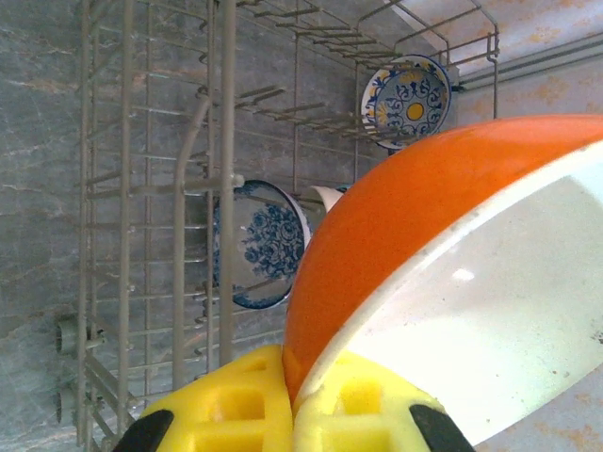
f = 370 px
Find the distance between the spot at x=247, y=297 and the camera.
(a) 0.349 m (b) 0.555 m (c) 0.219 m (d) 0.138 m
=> a
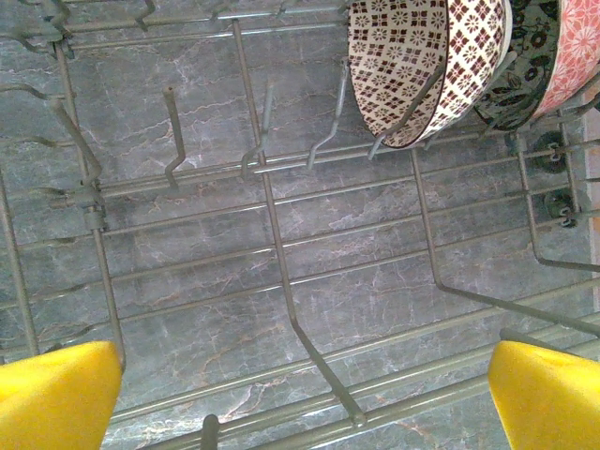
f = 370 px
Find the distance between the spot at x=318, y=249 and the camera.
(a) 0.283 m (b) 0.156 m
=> a
